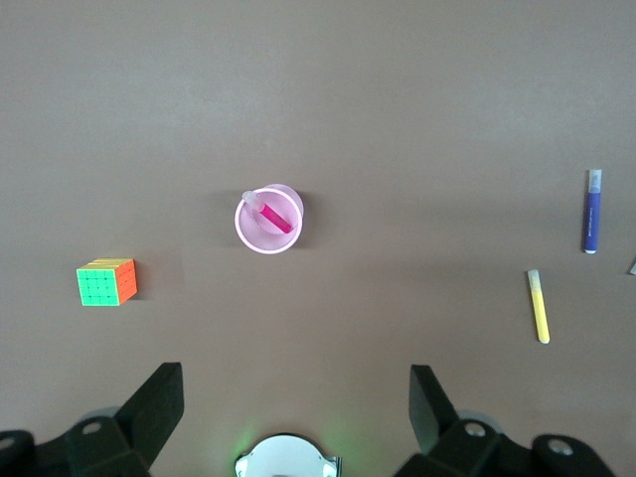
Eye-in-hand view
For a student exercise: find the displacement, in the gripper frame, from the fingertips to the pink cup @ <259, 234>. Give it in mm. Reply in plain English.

82 millimetres left, 38 millimetres up and 422 millimetres forward in the gripper frame.

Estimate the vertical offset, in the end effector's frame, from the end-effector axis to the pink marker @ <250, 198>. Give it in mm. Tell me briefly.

90 millimetres up in the tool frame.

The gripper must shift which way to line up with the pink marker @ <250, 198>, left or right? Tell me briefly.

The answer is left.

